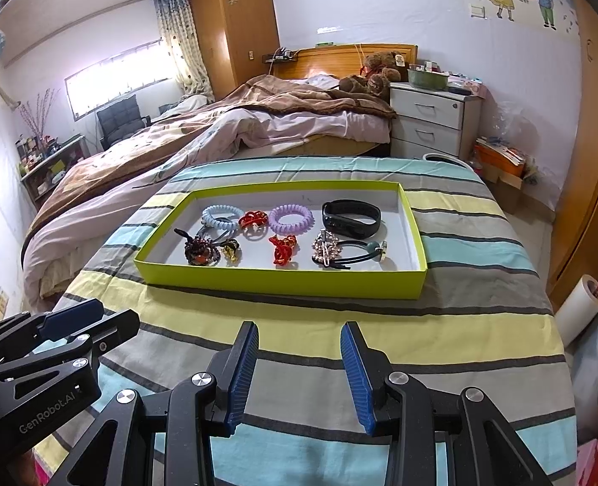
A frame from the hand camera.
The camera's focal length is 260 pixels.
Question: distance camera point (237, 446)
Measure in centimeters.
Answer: 12.5 cm

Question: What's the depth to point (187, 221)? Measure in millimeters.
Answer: 332 mm

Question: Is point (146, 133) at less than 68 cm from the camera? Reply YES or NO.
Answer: NO

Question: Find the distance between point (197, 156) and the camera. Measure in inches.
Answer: 28.4 in

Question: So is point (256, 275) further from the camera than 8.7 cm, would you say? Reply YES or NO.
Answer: YES

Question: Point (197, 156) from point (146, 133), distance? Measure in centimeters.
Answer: 129.9 cm

